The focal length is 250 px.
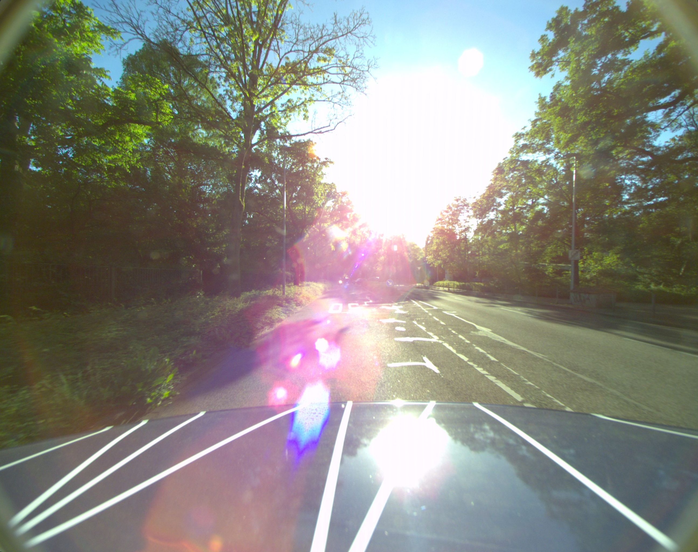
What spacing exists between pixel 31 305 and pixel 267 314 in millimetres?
5594

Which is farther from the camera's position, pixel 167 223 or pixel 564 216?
pixel 564 216

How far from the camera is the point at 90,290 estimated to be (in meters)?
7.59

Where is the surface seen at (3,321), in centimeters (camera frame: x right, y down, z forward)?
(-830, 103, 586)

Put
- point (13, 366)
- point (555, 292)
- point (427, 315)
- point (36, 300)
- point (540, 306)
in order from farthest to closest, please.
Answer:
point (555, 292) > point (540, 306) > point (427, 315) > point (36, 300) > point (13, 366)

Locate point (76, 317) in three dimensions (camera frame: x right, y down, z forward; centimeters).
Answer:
(-786, 111, 702)

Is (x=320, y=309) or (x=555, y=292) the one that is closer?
(x=320, y=309)

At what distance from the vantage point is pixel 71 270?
708cm

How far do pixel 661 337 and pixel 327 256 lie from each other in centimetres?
3769

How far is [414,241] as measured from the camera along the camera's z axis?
75.4 meters

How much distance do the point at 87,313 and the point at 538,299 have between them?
25839mm

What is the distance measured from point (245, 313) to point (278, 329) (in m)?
1.20

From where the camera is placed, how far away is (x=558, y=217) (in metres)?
16.6

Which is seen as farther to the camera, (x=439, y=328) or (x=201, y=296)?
(x=201, y=296)

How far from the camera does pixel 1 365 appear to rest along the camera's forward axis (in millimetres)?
2830

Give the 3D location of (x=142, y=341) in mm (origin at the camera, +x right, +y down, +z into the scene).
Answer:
(-3894, 1182, 4600)

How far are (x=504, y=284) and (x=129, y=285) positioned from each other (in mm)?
26775

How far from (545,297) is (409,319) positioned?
618 inches

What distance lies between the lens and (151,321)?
504cm

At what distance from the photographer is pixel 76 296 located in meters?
7.20

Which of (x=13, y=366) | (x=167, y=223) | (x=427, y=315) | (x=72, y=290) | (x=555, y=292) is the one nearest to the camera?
(x=13, y=366)

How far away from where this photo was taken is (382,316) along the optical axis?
10.3m

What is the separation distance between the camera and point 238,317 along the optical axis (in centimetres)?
694
